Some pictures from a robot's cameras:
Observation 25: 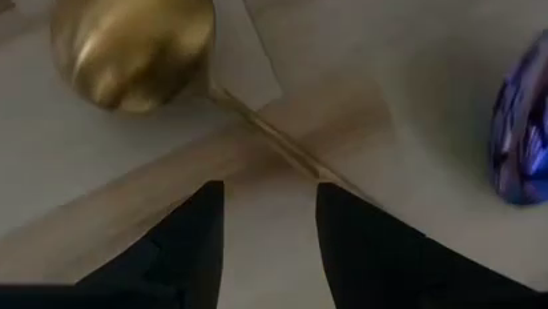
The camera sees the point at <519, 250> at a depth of 5.9 inches.
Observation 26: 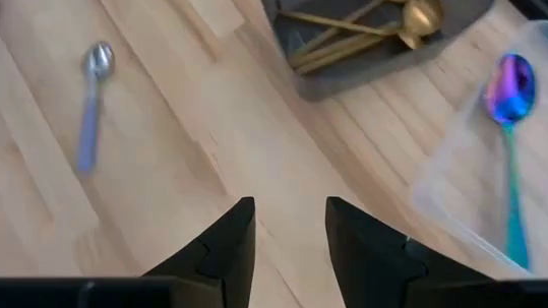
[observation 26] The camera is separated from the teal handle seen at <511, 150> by 13.6 inches.
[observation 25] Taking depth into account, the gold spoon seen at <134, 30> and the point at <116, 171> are 1.6 inches apart.
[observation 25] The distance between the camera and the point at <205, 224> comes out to 3.1 inches.
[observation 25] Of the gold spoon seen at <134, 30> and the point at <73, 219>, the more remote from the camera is the point at <73, 219>.
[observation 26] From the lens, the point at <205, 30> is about 15.9 inches away.
